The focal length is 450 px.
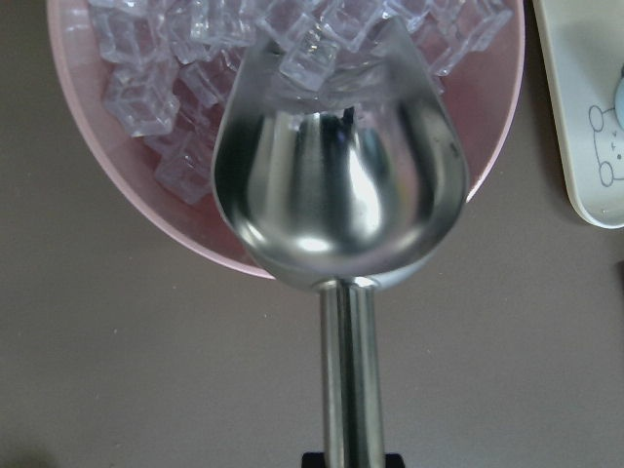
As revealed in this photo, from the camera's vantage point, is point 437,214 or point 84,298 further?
point 84,298

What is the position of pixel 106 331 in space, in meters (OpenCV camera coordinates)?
(-0.119, 0.057, 0.259)

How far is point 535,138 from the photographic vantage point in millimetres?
319

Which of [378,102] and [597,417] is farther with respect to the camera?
[597,417]

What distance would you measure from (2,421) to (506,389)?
0.317m

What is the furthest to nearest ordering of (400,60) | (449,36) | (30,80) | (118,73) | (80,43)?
(30,80)
(449,36)
(118,73)
(80,43)
(400,60)

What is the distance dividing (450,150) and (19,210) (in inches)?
9.22

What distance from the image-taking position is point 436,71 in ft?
0.761

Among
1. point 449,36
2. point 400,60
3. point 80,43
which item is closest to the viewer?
point 400,60

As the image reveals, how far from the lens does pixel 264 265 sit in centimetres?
12.5

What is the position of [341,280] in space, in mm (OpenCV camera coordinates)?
(7, 12, 112)

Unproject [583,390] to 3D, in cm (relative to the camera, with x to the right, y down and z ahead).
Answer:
(20.0, 11.7, 33.3)

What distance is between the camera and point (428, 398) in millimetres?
305

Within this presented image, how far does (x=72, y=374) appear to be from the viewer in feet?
0.839

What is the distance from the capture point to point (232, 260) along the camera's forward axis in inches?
7.37

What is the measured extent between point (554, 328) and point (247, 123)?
0.292 metres

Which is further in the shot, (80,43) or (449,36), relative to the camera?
(449,36)

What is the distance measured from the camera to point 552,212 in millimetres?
323

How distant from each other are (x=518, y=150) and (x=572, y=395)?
0.184 meters

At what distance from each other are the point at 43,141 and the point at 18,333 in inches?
4.23

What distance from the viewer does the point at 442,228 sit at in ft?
0.407

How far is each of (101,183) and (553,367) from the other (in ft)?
1.075

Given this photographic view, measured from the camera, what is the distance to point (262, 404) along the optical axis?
11.02 inches
